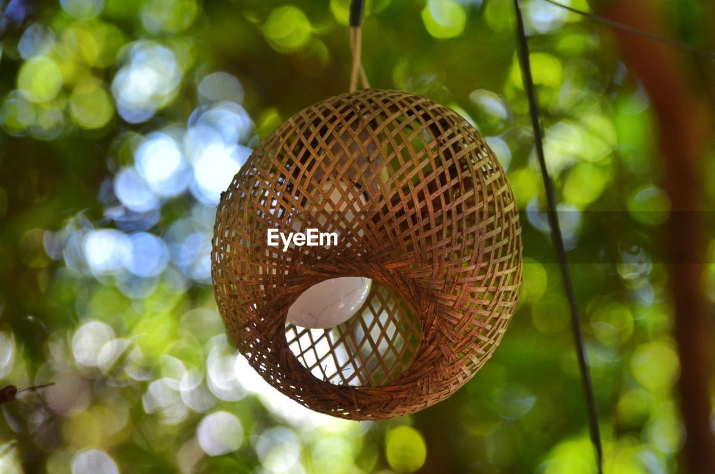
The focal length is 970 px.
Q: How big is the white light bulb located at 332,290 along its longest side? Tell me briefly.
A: around 12.6 centimeters
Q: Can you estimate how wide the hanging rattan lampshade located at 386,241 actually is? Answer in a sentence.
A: It measures about 26.2 centimeters.
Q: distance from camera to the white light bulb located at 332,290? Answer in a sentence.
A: The camera is 84.4 centimeters from the white light bulb located at 332,290.
